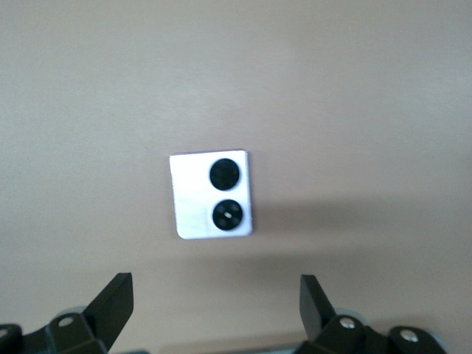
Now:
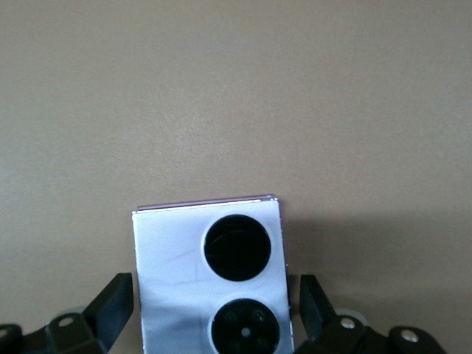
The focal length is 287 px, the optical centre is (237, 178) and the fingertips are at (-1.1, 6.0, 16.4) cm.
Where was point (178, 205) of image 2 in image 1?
[194, 153]
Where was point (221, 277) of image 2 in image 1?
[216, 189]
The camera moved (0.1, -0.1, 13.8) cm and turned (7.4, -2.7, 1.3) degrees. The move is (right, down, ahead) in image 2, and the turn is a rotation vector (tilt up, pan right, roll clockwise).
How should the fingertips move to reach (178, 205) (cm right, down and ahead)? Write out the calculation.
Same point in image 1: (194, 153)
Lens distortion: small
With the camera's turn undone = (194, 153) rotated by (-7.4, 2.7, -1.3) degrees = (208, 191)
Disparity in x = 208 - 178 = 30 px
Pixels from centre = 208 - 237 = -29 px
Depth = (focal length * move right - pixels from centre * move ahead) / disparity = (287 * 0.1 - (-29) * 13.8) / 30 = (28.7 - (-400.2)) / 30 = 428.9 / 30 = 14.3 cm
Right of the camera = (x - centre x) * depth / focal length = (178 - 237) * 14.3 / 287 = -2.9 cm
Down from the camera = (y - centre y) * depth / focal length = (205 - 178) * 14.3 / 287 = 1.3 cm
From the fingertips = (right, down, depth) - fingertips = (-2.9, 1.3, 14.3) - (-1.1, 6.0, 16.4) = (-1.8, -4.7, -2.1) cm
Between the fingers? no
